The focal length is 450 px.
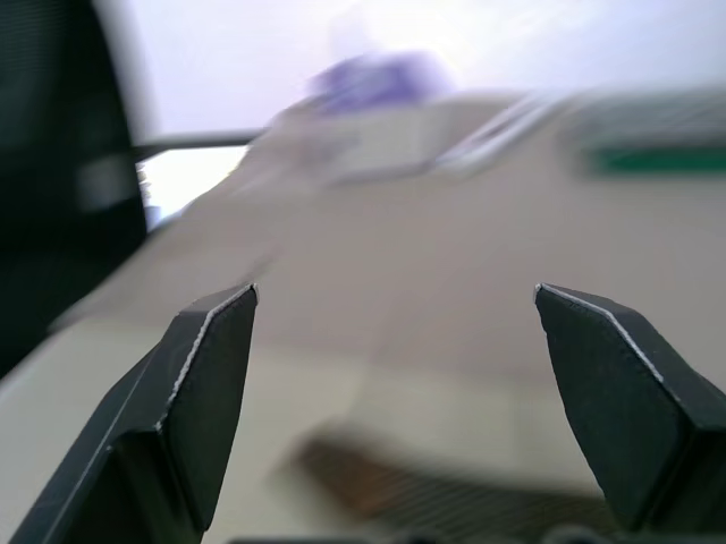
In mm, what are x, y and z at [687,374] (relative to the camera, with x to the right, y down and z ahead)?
(48, 15, 63)

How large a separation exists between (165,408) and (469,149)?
34.5 cm

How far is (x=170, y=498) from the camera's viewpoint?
0.064 metres

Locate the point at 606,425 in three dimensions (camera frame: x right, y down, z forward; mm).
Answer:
(42, 27, 75)

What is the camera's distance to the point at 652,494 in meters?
0.065

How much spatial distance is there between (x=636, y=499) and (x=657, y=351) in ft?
0.077

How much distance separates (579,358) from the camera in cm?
8.4

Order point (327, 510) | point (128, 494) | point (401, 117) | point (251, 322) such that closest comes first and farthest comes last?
point (128, 494) < point (251, 322) < point (327, 510) < point (401, 117)

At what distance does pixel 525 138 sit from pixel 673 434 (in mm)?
342

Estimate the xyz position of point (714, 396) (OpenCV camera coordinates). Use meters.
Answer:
(0.049, 0.017, 0.060)

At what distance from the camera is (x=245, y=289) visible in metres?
0.093

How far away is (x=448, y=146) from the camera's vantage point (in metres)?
0.369

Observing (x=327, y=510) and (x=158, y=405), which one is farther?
(x=327, y=510)

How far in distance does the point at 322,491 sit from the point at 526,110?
366 millimetres

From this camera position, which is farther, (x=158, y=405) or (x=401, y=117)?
(x=401, y=117)

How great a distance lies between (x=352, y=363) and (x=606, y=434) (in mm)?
140

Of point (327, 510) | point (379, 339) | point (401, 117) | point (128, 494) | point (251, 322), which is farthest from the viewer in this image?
point (401, 117)

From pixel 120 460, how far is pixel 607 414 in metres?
0.075

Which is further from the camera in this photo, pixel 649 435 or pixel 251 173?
pixel 251 173

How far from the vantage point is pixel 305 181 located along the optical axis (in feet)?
1.202

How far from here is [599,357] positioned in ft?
0.252

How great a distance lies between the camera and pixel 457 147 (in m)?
0.366

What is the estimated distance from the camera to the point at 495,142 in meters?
0.360
